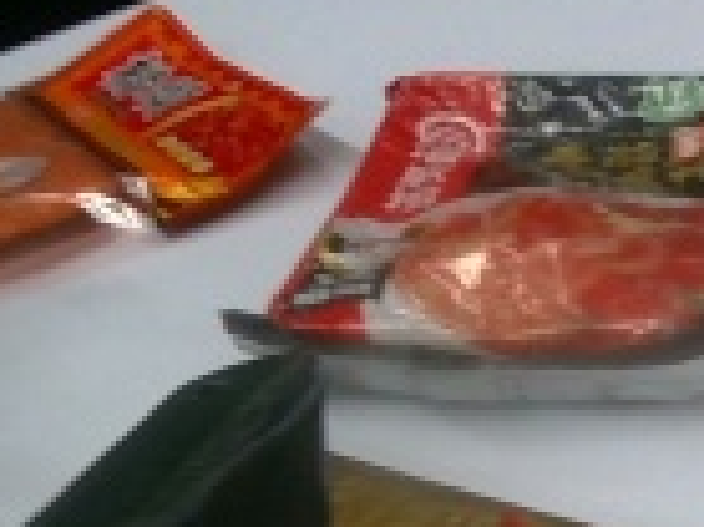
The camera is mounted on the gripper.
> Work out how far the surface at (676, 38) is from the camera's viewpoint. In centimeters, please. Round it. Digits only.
56
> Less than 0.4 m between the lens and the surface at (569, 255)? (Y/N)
Y.
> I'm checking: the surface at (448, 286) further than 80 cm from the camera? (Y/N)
N.
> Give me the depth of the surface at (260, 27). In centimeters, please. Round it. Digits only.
65
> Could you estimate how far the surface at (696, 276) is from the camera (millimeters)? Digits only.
316
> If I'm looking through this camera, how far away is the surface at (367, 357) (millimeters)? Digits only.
320
